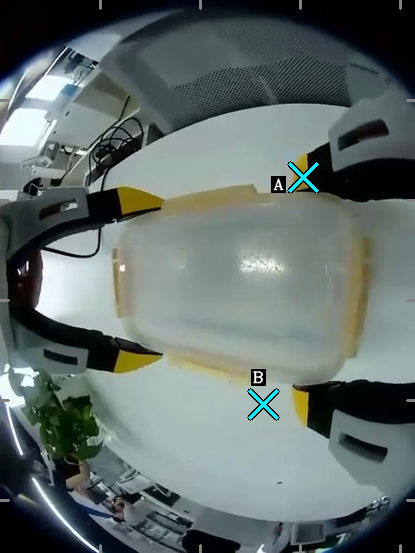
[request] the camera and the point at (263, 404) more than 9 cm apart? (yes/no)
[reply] Yes.
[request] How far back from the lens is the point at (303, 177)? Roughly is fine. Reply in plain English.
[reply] The depth is 12 cm.
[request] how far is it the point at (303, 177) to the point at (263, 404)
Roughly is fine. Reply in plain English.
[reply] It comes to 25 cm.
